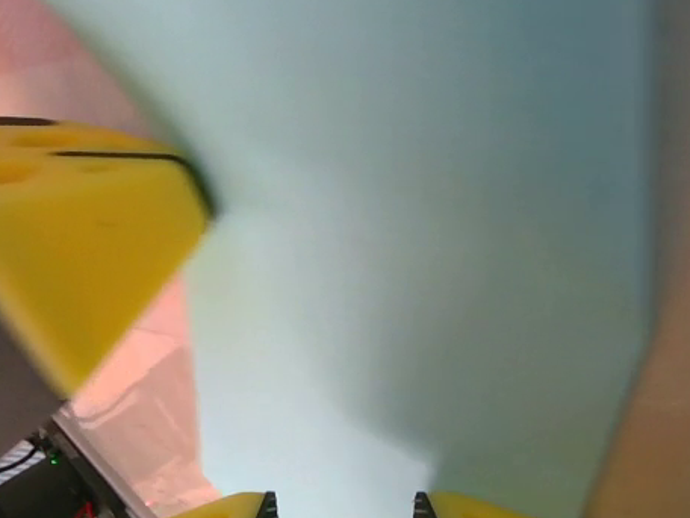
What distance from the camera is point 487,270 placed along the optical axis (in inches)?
2.73

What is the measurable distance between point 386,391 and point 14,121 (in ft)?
0.301

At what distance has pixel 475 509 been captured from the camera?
0.078 meters

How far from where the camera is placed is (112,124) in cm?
13.4

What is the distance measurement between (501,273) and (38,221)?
2.56 inches

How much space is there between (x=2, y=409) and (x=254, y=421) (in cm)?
6.6

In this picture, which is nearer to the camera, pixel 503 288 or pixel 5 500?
pixel 503 288

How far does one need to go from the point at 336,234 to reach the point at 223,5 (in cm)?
3.6

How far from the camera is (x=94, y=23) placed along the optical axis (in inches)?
4.65

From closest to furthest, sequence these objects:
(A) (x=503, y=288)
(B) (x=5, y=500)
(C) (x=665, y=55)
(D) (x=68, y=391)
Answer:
(C) (x=665, y=55)
(A) (x=503, y=288)
(D) (x=68, y=391)
(B) (x=5, y=500)

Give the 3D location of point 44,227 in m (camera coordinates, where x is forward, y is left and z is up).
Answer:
(0.086, 0.044, 0.004)

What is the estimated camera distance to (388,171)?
0.246 feet

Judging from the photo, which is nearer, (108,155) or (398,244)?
(398,244)

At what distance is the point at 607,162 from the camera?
0.054 m

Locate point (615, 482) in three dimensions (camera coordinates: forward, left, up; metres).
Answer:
(0.068, -0.032, -0.026)

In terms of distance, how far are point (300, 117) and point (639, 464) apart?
6.0 cm

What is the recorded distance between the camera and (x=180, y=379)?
17.9 cm

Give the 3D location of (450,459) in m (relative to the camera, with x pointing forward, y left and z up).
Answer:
(0.091, -0.016, -0.031)

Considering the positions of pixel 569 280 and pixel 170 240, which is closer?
pixel 569 280

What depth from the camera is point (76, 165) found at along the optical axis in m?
0.097

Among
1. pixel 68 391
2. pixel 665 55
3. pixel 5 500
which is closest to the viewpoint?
pixel 665 55

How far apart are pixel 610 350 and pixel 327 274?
1.79 inches

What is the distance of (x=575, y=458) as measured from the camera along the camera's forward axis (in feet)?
0.234
